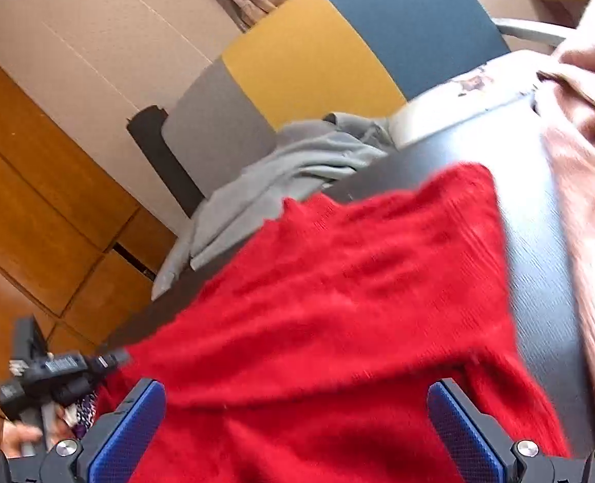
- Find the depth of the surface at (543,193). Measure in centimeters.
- approx. 18.8cm
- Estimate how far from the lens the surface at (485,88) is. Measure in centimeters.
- approx. 51.1cm
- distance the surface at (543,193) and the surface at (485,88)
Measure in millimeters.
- approx. 469mm
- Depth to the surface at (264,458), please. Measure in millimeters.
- approx. 162mm
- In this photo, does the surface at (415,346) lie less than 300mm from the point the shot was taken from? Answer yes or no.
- yes
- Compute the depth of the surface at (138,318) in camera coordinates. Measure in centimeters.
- approx. 67.3cm
